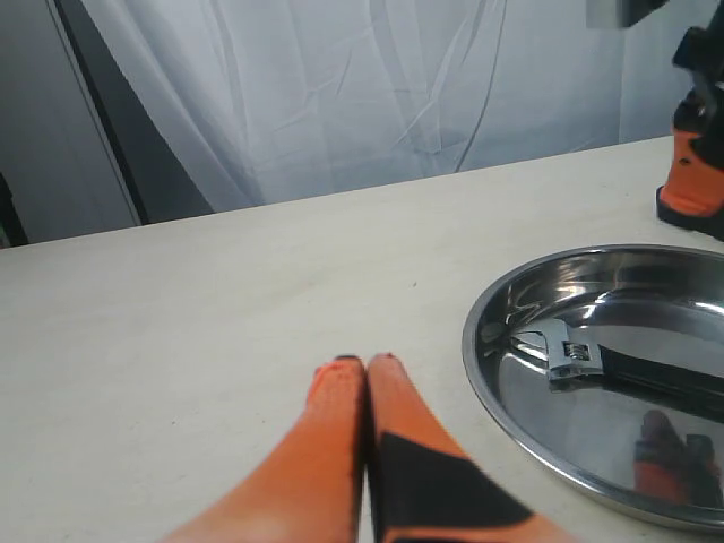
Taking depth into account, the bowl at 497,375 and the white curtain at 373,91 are 0.481 m apart.
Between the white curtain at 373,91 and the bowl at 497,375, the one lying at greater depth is the white curtain.
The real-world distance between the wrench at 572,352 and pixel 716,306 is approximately 0.119 m.
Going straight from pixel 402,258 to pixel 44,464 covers 0.332 m.
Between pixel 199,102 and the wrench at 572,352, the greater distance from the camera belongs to pixel 199,102.
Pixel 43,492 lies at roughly 0.363 m from the camera.
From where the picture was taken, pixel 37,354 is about 0.497 m away.
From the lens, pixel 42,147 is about 0.804 m away.
